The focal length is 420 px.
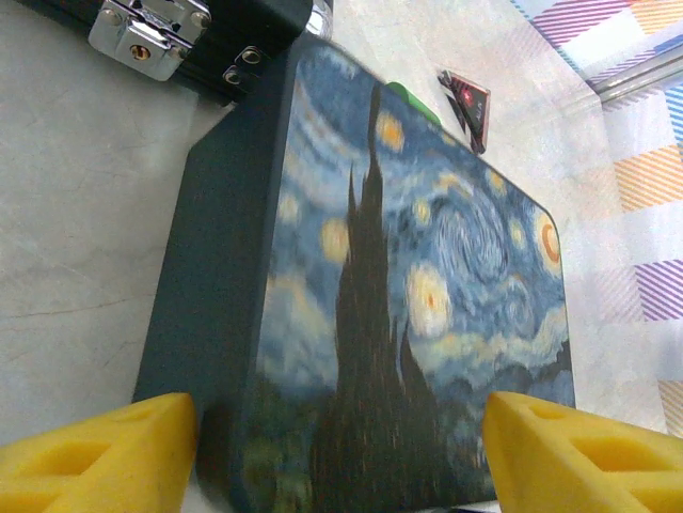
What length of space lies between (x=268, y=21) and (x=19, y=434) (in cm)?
14.2

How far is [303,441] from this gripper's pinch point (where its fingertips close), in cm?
0.9

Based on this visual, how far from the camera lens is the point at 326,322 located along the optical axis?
101mm

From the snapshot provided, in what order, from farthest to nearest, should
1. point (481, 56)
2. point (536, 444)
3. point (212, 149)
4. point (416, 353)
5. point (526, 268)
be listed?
point (481, 56) → point (526, 268) → point (212, 149) → point (416, 353) → point (536, 444)

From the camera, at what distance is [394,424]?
0.11 m

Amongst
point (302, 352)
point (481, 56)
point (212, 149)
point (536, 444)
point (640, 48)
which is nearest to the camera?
point (536, 444)

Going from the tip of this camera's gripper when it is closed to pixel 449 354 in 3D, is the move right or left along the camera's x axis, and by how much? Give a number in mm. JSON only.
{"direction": "right", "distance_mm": 35}

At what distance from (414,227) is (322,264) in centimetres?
4.1

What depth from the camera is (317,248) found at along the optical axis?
10.3cm

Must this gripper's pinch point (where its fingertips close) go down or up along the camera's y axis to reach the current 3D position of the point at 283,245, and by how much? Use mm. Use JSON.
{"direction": "up", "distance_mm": 38}

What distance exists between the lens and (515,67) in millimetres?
439

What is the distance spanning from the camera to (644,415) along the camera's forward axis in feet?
1.65

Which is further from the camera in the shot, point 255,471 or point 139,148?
point 139,148

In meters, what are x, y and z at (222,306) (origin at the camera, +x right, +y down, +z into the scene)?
(-0.028, 0.012, 0.103)

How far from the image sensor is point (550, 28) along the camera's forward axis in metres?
0.56

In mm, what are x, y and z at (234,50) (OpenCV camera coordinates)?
(-34, -70, 140)

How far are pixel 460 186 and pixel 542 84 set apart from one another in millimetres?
424

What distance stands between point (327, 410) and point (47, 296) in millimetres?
95

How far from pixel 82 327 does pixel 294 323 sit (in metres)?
0.08

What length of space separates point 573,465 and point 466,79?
0.33 m

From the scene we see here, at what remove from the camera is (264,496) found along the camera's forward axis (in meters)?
0.08

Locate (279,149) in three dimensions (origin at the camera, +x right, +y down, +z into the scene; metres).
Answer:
(-0.014, -0.027, 0.103)

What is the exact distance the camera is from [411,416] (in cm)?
11.4

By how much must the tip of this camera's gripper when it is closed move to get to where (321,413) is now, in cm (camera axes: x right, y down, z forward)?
(-0.4, 0.0, 0.2)

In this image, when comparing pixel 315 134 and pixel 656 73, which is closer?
pixel 315 134

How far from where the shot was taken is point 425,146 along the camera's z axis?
14.5 cm
